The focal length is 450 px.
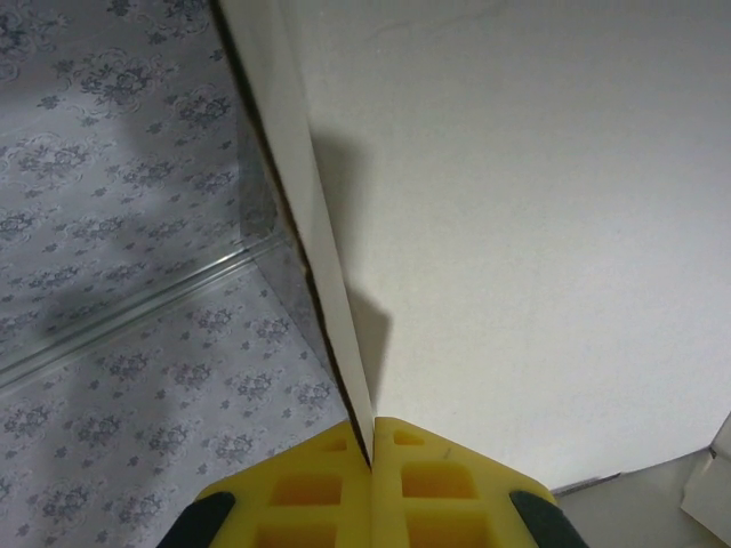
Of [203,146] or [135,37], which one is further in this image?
[203,146]

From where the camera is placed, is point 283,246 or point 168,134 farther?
point 283,246

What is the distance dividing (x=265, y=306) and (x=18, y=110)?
0.430 meters

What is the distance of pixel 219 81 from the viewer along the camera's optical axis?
0.394 m

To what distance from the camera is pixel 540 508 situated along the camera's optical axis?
2.32 inches

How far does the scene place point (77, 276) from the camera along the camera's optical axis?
510mm

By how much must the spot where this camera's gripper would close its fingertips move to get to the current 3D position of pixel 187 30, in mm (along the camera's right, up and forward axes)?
(-136, 219, 239)

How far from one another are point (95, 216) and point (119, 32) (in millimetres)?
205

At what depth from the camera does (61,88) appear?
0.312m

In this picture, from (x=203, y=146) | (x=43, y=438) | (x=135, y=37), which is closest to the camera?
(x=135, y=37)

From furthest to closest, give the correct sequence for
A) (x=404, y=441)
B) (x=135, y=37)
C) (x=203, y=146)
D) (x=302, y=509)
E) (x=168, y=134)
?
(x=203, y=146), (x=168, y=134), (x=135, y=37), (x=404, y=441), (x=302, y=509)

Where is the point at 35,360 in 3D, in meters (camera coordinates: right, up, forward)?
(-0.432, -0.112, 0.575)

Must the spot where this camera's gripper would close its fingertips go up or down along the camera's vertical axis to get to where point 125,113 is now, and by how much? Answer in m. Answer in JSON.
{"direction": "up", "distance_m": 0.167}

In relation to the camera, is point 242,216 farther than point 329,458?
Yes

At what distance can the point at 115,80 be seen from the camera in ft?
1.088

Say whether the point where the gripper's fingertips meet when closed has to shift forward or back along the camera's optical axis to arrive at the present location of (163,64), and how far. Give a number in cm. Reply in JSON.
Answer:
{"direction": "forward", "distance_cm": 25.1}

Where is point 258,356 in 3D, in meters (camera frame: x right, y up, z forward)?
(-0.161, -0.122, 0.664)

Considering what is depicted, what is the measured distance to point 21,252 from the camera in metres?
0.425

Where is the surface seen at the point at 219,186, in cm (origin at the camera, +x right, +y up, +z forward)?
(-17.6, 10.5, 53.1)

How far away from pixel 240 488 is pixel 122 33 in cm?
34.5

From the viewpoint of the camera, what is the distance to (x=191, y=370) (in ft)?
2.077

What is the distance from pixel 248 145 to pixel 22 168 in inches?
7.53

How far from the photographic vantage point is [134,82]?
0.343 meters

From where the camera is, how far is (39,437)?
0.558 m

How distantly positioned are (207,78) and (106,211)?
0.583 feet

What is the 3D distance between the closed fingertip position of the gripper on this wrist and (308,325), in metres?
0.519

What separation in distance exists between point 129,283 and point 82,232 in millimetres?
154
